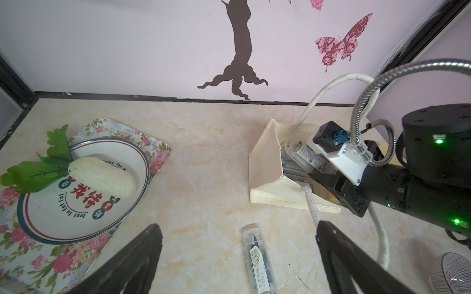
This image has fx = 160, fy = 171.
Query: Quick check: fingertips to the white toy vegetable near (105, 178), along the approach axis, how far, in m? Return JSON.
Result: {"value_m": 0.175}
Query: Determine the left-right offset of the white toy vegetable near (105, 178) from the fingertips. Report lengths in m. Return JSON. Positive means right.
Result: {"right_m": -0.238}
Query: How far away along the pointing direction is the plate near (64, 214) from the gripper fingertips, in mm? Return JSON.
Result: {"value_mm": 142}
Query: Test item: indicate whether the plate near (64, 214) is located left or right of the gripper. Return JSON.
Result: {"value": "left"}
